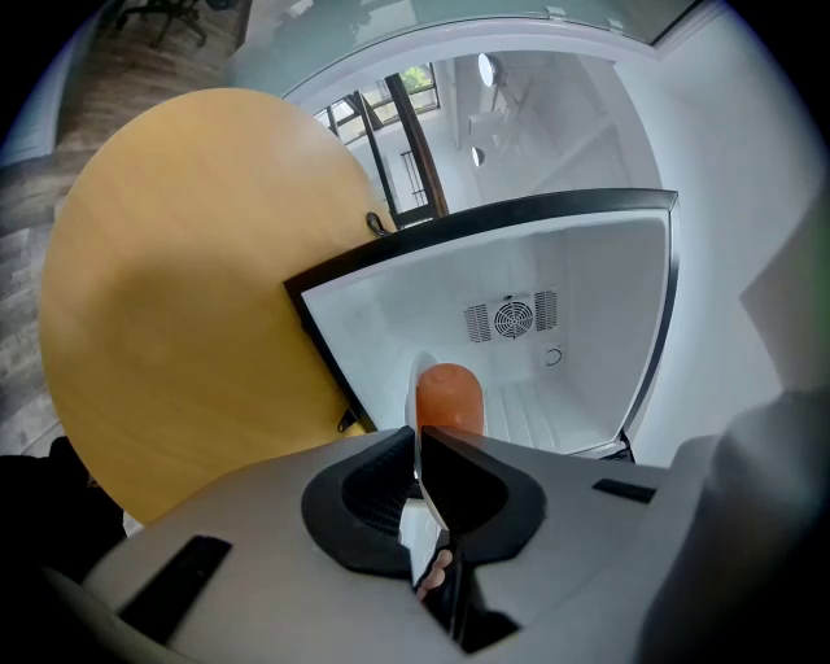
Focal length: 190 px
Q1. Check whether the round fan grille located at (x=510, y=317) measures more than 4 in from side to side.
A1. nope

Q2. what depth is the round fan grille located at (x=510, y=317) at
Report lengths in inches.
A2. 15.3 in

